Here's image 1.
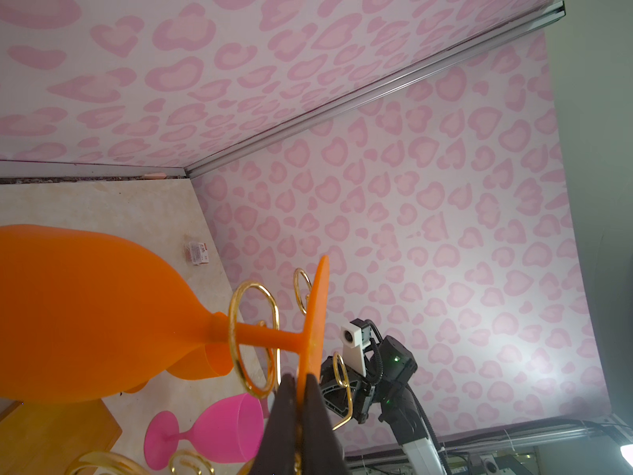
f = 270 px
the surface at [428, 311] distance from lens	821 mm
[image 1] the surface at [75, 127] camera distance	325 mm
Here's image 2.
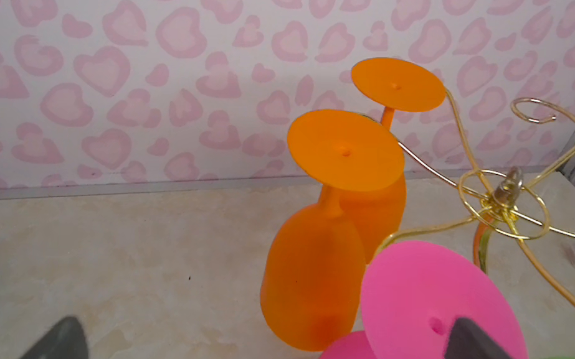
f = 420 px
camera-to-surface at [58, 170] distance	647 mm
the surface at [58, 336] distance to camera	89 mm
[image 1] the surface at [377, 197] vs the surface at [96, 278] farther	The surface at [377, 197]
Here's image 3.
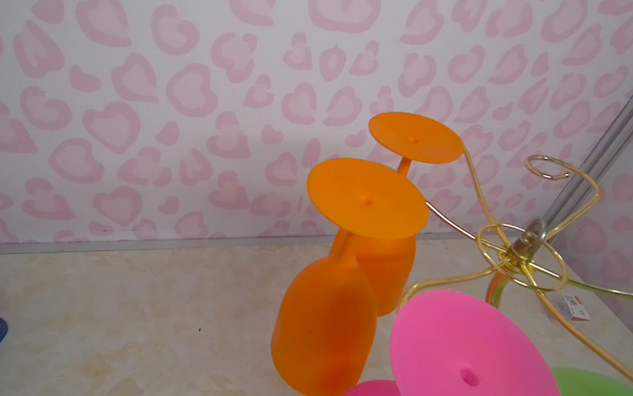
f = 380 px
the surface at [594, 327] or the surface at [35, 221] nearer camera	The surface at [35, 221]
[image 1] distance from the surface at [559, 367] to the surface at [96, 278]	1116 mm
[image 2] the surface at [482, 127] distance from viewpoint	810 mm
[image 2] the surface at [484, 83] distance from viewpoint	739 mm
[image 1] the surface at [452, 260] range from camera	786 mm
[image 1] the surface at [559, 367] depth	821 mm
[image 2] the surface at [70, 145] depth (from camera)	620 mm
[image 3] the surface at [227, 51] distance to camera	503 mm
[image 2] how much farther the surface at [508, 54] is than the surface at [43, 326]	204 mm
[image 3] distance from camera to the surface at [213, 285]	577 mm
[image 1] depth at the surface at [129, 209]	486 mm
